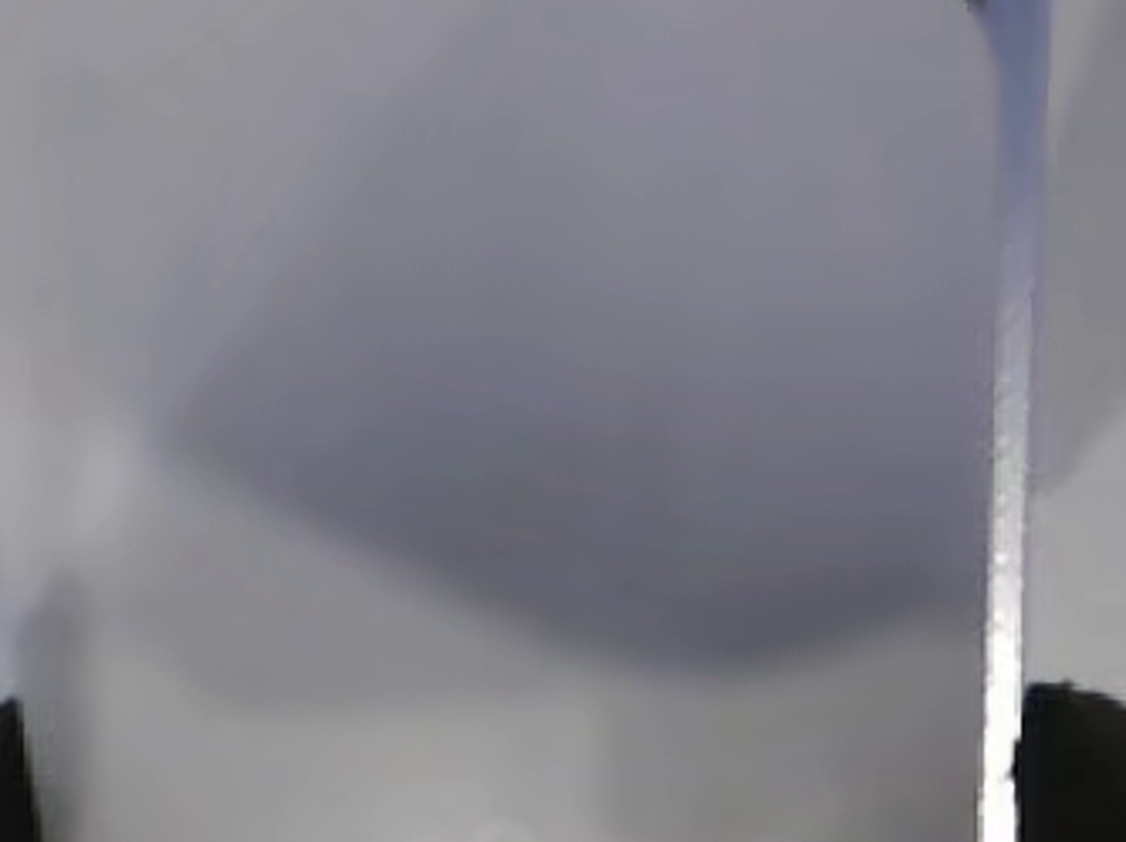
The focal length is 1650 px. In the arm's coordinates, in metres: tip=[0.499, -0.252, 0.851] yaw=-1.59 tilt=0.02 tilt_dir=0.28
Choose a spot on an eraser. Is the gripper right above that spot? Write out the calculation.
Eraser: pixel (488, 481)
Where the gripper would land: (529, 800)
Error right in the image ≈ -0.003 m
Error up in the image ≈ 0.028 m
Image right, in the arm's axes = (cos(yaw), sin(yaw)) = (cos(-1.59), sin(-1.59)) = (-0.019, -1.000)
Image up, in the arm's axes = (-sin(yaw), cos(yaw)) = (1.000, -0.019)
Move = error right × image right + error up × image up = -0.003 × (-0.019, -1.000) + 0.028 × (1.000, -0.019) = (0.028, 0.002) m
New position = tip + move = (0.499, -0.252) + (0.028, 0.002) = (0.527, -0.250) m
Length of the move = √(0.028² + 0.002²) = 0.028 m
Lined up (within 0.02 m)? 0.028 ≥ 0.02, so no
